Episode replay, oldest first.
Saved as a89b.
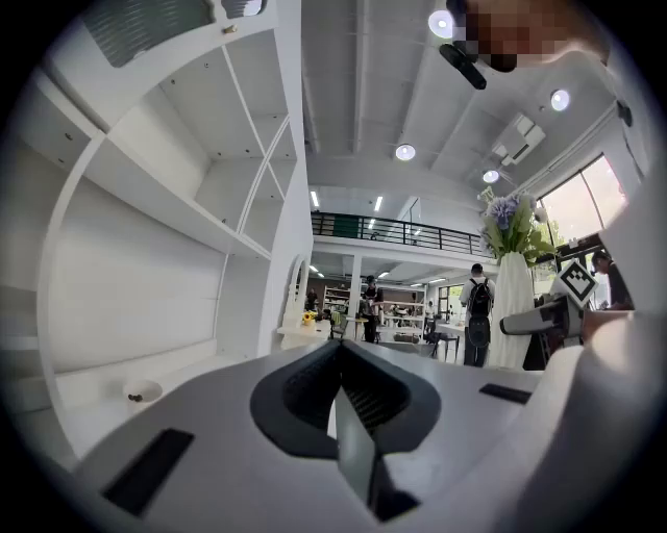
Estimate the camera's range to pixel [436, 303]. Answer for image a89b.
5.53 m from the camera.

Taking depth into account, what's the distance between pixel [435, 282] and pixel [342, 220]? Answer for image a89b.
I'd say 4.39 m.

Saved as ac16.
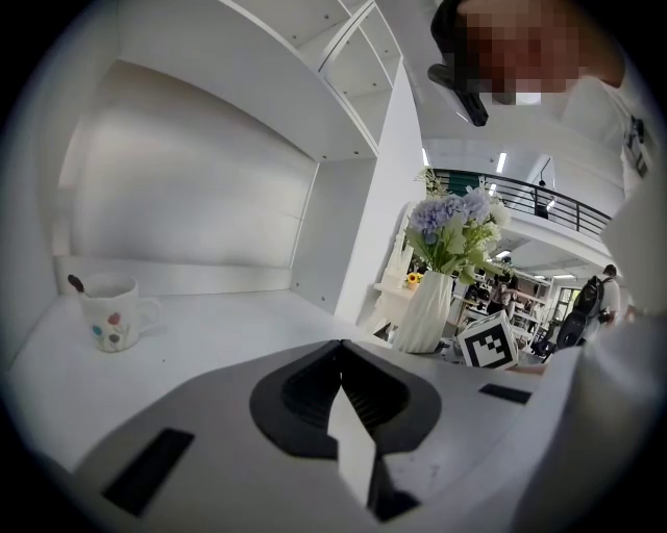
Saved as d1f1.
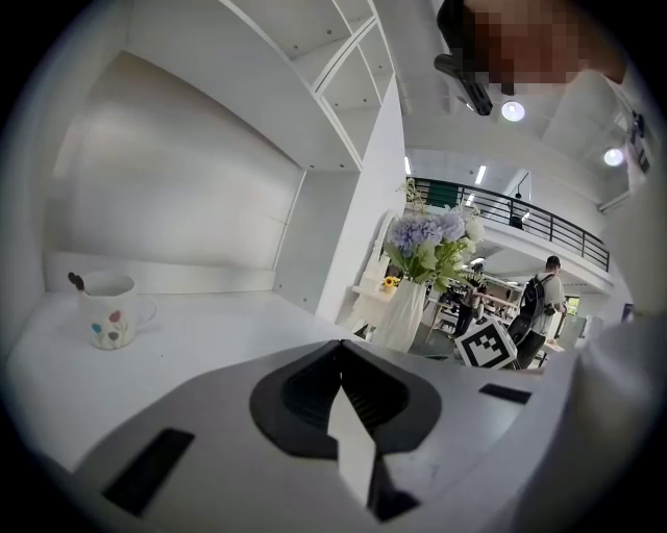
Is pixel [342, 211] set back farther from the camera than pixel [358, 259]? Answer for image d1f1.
no

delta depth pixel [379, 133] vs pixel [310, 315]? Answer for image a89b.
1.97 m more distance.

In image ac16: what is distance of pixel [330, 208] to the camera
0.51 m, roughly.

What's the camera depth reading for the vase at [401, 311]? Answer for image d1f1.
About 0.28 m.

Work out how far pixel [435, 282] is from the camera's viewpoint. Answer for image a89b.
Estimated at 5.68 m.

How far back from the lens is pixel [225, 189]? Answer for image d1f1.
0.38 m from the camera.

